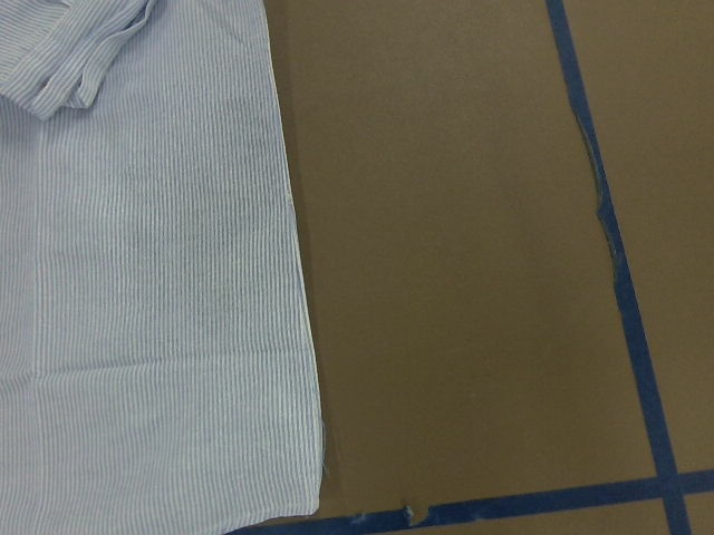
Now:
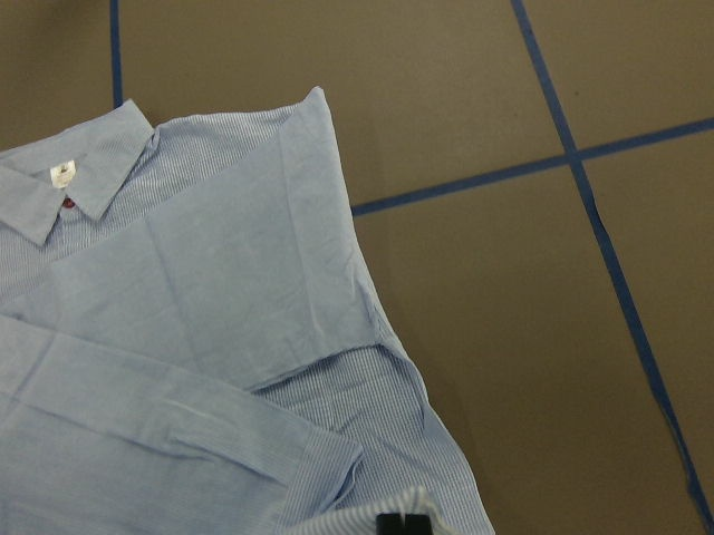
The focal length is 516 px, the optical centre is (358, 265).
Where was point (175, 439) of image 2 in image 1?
out of view
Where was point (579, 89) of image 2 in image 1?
out of view
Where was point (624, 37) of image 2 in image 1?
out of view
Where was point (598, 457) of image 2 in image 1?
[494, 178]
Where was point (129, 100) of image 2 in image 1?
out of view
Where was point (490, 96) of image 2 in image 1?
out of view
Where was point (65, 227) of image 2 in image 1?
out of view
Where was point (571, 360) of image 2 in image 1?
[477, 68]
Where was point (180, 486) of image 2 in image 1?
out of view
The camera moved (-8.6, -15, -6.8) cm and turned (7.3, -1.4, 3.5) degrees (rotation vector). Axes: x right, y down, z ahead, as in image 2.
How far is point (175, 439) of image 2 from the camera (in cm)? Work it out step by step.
Same point in image 1: out of view, so can't triangulate
Depth ≈ 40.0 cm
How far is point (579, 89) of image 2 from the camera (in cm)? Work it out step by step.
Same point in image 1: out of view, so can't triangulate
Depth ≈ 44.4 cm
